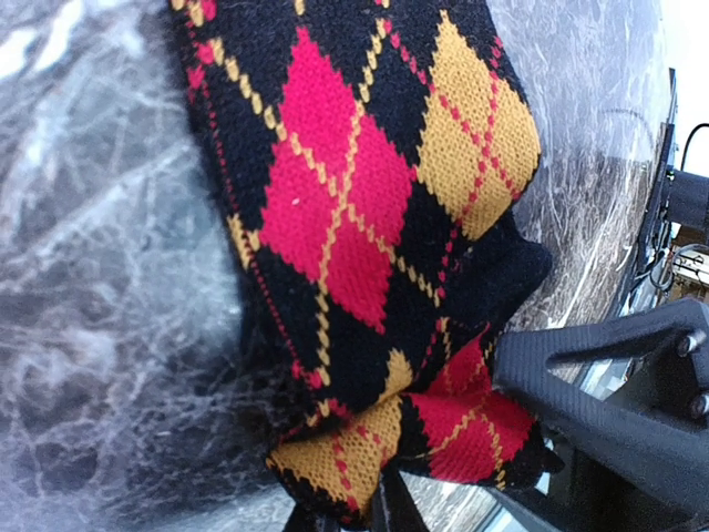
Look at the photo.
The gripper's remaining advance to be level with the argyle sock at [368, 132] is 1cm.
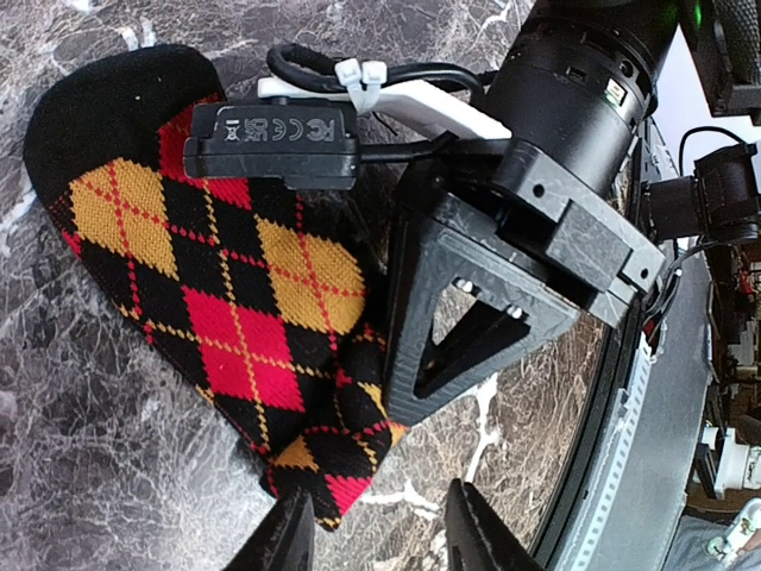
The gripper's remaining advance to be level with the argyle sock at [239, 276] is 6cm.
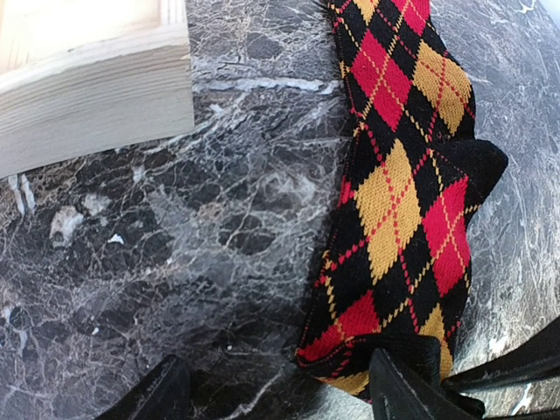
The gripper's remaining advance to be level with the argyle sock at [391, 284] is 3cm.
